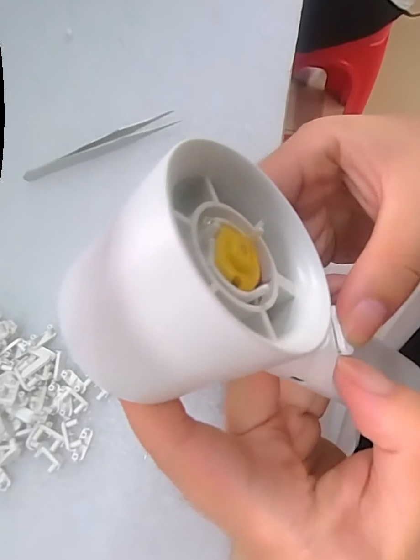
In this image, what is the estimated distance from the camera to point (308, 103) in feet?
3.862

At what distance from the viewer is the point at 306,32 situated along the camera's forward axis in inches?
26.25

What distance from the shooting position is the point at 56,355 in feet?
0.765

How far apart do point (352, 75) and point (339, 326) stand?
35.76 inches

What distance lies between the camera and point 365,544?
0.102 metres

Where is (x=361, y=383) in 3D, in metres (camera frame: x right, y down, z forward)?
(0.047, 0.032, 0.109)

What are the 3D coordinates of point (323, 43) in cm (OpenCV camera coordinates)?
(22.7, -47.3, 70.4)

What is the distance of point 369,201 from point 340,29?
27.99 inches

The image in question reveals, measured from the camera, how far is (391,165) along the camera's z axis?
13.6 cm

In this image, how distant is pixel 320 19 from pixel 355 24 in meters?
0.076

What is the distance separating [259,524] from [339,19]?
802 mm

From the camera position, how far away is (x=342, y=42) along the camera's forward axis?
0.701 metres

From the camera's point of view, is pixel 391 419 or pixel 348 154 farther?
pixel 348 154

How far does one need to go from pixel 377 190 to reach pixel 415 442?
9.1 cm

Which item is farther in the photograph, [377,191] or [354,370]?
[377,191]

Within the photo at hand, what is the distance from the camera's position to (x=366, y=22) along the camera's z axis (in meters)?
0.658

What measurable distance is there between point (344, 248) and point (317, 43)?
70.0cm

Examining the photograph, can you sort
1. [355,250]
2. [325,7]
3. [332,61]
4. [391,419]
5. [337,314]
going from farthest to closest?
[332,61], [325,7], [355,250], [337,314], [391,419]

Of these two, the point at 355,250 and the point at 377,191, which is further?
the point at 355,250

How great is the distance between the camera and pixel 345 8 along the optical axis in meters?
0.624

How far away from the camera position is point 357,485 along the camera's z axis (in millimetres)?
112

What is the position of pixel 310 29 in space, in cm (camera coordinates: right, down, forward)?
(18.8, -47.0, 65.9)

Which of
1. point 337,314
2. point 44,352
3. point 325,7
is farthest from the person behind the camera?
point 325,7
